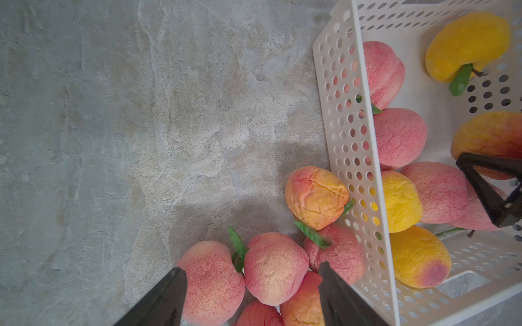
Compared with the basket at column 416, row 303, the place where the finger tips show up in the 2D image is higher.
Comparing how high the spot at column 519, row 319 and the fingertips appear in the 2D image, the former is lower.
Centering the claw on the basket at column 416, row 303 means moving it 18.0 cm to the right and 12.9 cm down.
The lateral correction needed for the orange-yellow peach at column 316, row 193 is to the right.
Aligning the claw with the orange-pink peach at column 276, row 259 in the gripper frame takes 2.0 cm to the right and 6.1 cm down.
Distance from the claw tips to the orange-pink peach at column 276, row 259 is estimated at 8.4 cm.
